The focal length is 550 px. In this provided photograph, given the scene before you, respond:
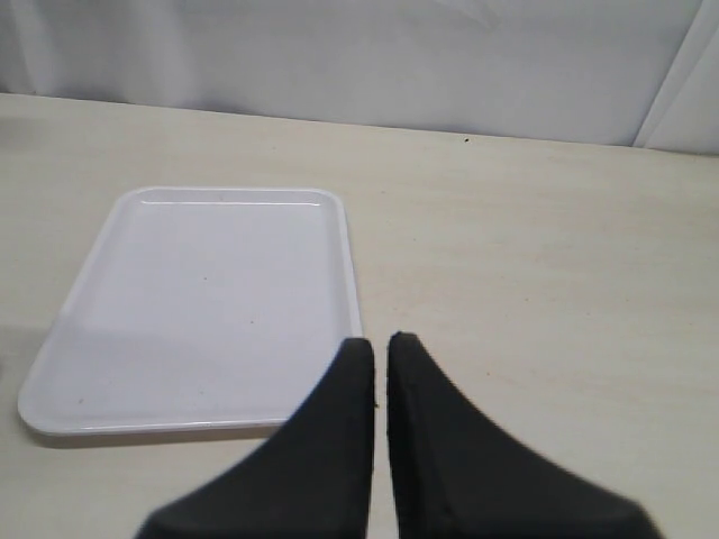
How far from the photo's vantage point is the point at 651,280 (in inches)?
18.58

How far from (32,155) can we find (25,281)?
0.214 metres

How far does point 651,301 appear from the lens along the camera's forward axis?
44.9 cm

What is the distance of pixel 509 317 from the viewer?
42.0cm

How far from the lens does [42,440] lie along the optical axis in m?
0.308

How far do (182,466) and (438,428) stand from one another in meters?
0.267

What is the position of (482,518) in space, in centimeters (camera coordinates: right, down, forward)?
(1.2, 2.5, 5.2)

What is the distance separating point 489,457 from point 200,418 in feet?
0.936

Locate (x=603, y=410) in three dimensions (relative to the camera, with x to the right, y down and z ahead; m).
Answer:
(0.156, 0.104, 0.355)

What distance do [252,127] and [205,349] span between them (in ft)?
1.204

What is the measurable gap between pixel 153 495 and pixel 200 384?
7.3 cm

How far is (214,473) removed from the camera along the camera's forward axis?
0.302 metres

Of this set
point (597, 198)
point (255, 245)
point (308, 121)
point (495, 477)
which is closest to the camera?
point (495, 477)

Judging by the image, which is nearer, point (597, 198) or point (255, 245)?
point (255, 245)

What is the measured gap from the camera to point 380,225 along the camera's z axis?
0.511 m

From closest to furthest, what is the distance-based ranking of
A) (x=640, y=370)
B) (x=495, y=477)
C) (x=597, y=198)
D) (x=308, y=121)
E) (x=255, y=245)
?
(x=495, y=477), (x=640, y=370), (x=255, y=245), (x=597, y=198), (x=308, y=121)

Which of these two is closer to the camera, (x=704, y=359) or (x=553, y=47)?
(x=704, y=359)

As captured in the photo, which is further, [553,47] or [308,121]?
[308,121]

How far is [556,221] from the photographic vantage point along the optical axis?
53.9 cm

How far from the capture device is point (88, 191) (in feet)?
1.709

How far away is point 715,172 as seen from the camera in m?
0.656

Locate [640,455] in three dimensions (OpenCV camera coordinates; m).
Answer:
(0.166, 0.123, 0.330)

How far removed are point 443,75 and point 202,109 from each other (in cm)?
29.9
